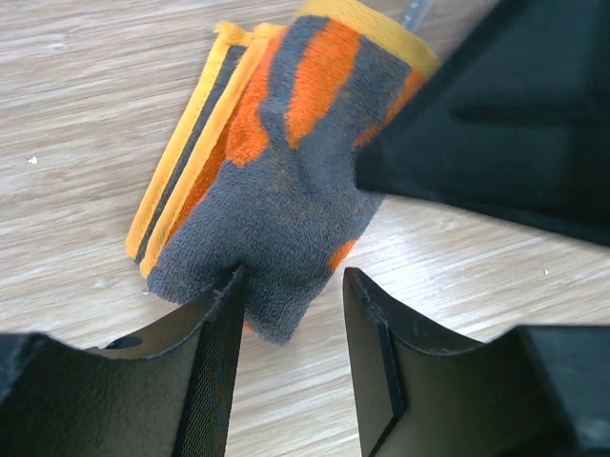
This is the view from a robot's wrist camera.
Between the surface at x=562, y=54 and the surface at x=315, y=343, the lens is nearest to the surface at x=562, y=54.
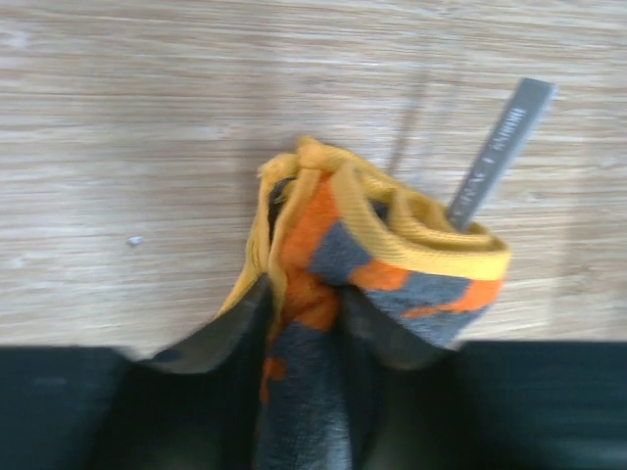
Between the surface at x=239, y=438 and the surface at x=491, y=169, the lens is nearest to the surface at x=239, y=438.
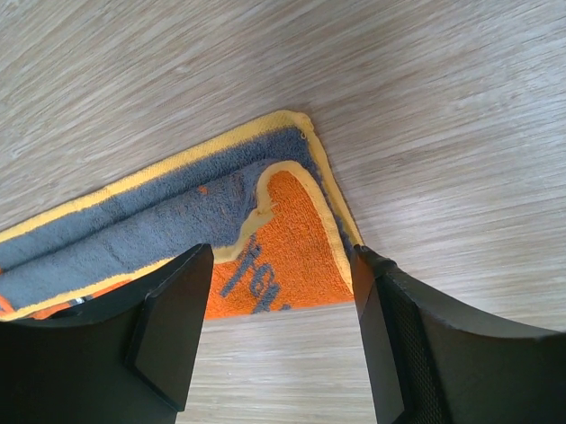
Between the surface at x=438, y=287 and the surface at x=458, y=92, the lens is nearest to the surface at x=458, y=92.
